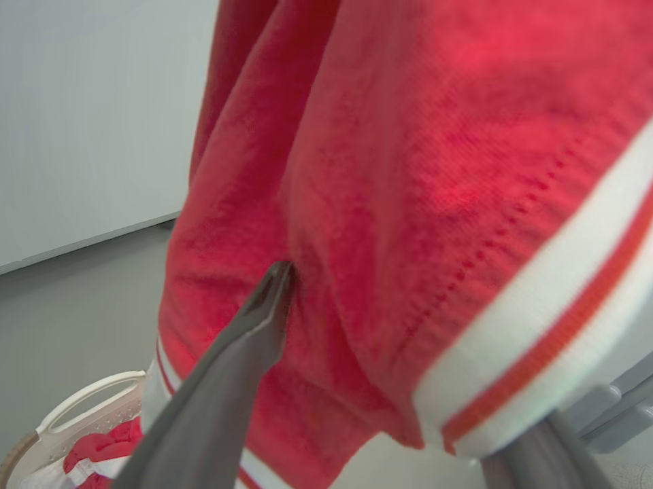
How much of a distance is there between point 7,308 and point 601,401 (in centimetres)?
107.2

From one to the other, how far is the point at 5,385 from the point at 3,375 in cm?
1.8

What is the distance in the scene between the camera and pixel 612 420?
0.56 m

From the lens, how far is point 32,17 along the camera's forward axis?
43.0 centimetres

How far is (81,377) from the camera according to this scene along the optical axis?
555 mm

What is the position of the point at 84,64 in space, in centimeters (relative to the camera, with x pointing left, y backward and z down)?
(36.4, -50.9, -27.1)

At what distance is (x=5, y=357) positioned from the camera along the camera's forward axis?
545 mm

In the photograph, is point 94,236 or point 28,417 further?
point 94,236

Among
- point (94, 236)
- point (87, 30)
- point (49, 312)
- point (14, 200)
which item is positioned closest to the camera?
point (87, 30)

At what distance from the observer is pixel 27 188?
54.9 centimetres

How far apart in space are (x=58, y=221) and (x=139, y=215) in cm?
15.3

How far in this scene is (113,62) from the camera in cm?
53.6

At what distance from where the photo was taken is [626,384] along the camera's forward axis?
0.54 m

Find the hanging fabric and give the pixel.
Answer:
(429,170)

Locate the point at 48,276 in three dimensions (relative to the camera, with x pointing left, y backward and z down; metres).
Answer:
(0.550, -0.681, 0.064)

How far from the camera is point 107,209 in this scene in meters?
0.68

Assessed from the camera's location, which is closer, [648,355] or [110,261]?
[648,355]

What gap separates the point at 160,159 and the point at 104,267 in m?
0.26
